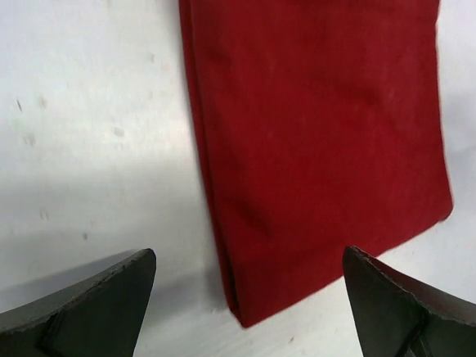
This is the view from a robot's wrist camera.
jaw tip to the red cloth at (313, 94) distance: 11cm
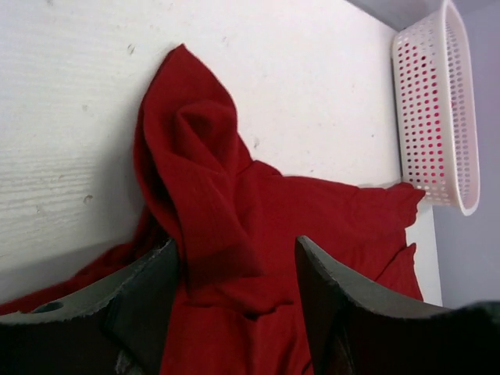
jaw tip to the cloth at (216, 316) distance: 9cm
